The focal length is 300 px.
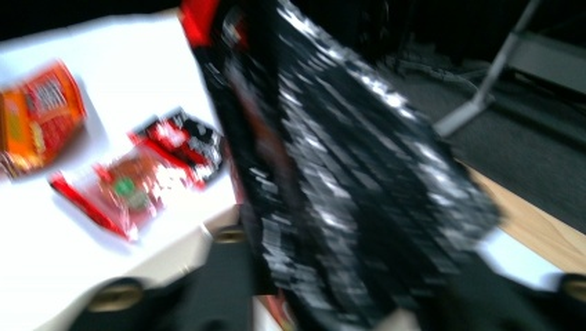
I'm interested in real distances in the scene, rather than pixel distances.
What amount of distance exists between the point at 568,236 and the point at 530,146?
134.2cm

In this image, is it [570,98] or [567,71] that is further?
[570,98]

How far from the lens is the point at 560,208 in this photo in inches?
44.36

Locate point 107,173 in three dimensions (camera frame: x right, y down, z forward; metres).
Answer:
(-0.179, 0.007, 0.289)

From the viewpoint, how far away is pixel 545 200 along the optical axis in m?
1.153

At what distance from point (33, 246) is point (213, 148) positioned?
0.584ft

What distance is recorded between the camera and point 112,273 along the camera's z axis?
0.243 m

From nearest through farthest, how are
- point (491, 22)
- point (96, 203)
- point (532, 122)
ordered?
point (96, 203), point (532, 122), point (491, 22)

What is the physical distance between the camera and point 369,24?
164.2cm

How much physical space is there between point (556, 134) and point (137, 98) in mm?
1780

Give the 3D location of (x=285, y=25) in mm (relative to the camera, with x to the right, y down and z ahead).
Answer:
(-2, -32, 68)

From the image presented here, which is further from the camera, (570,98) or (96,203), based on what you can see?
(570,98)

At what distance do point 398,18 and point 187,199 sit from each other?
1.855 m

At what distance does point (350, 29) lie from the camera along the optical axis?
1.539m

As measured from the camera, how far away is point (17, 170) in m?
0.304

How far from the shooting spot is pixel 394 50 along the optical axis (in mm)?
1849

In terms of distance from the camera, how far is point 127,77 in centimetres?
44.2

